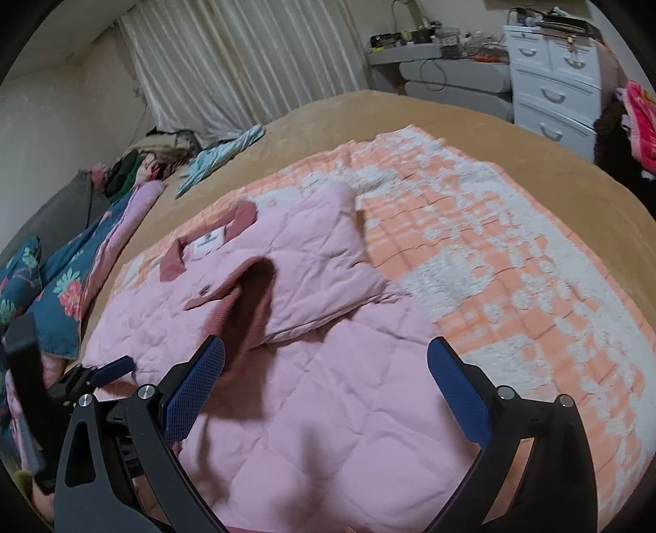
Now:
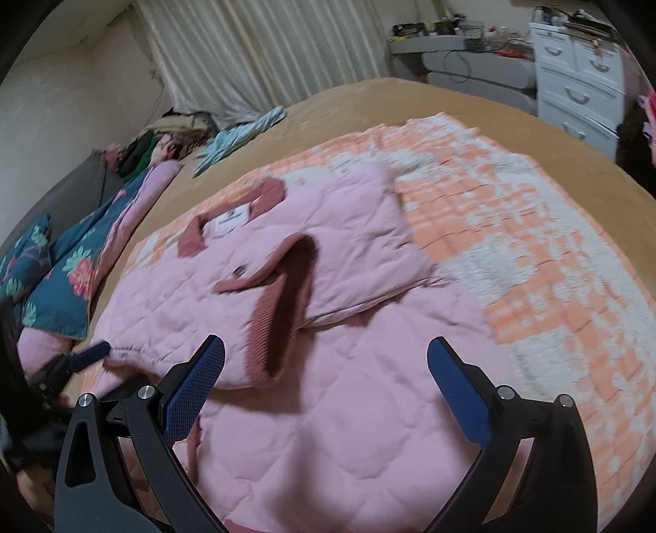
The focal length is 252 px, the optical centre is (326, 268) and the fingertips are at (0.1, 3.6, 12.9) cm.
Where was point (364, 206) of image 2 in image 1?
[321, 228]
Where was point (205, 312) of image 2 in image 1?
[176, 327]
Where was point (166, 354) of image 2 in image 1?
[144, 366]
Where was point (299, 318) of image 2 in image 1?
[257, 334]
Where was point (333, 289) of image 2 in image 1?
[289, 308]
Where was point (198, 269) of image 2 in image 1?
[175, 290]
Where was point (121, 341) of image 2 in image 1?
[109, 358]
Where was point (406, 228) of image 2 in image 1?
[363, 246]
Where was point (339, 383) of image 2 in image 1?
[297, 394]
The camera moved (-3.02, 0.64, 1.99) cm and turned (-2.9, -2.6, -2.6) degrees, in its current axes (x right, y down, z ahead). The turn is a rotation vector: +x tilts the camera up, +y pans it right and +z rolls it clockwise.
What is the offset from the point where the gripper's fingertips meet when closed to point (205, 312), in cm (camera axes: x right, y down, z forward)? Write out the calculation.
In image 1: (176, 327)
Lens distortion: too large to triangulate
Depth ≈ 20.7 cm
Right of the camera ≈ -10.9 cm
Down from the camera ≈ 3.9 cm
From the fingertips = (right, down, depth) - fingertips = (-10.9, 3.9, 20.7) - (0.1, 3.6, 12.9) = (-11.0, 0.3, 7.8) cm
Would closing now pinch that exact spot? no
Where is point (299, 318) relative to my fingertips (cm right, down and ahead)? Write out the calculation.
In image 1: (257, 334)
Lens distortion: too large to triangulate
Depth ≈ 20.5 cm
Right of the camera = (x - centre x) * depth / focal length = (299 - 326) * 20.5 / 252 = -2.2 cm
Down from the camera = (y - centre y) * depth / focal length = (318 - 268) * 20.5 / 252 = 4.1 cm
From the fingertips = (right, down, depth) - fingertips = (-2.2, 4.1, 20.5) - (0.1, 3.6, 12.9) = (-2.3, 0.5, 7.6) cm
Would closing now pinch that exact spot? no
